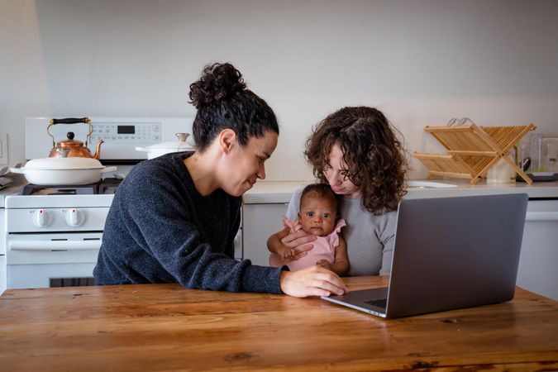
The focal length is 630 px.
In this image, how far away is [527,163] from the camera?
3.11m

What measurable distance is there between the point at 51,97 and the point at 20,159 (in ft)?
1.06

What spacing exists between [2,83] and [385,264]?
2.02m

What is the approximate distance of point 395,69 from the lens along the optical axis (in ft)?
10.4

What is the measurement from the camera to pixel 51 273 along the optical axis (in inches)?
95.4

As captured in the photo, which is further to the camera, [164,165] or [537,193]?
[537,193]

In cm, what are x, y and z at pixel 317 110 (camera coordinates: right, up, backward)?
(19, 38, -312)

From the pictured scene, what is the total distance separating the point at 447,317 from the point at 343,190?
0.80 metres

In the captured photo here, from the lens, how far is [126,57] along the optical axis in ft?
9.75

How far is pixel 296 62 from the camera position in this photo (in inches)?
122

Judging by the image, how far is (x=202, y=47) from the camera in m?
3.02

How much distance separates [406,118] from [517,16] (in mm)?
787

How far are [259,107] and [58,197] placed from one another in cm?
117

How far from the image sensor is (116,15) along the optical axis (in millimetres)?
2953

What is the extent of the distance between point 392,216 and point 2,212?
1.51m

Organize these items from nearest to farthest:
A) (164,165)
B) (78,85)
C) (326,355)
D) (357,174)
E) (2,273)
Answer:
1. (326,355)
2. (164,165)
3. (357,174)
4. (2,273)
5. (78,85)

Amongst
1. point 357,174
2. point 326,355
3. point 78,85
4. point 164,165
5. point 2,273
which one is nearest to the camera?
point 326,355

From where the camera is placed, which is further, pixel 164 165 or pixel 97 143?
pixel 97 143

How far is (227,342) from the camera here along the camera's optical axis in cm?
104

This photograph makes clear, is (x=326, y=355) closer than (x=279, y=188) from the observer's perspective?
Yes

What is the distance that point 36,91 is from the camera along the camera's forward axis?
115 inches

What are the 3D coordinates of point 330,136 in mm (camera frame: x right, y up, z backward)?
(158, 152, -1938)

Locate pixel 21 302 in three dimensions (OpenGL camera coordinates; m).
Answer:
(-0.54, -0.24, -1.31)
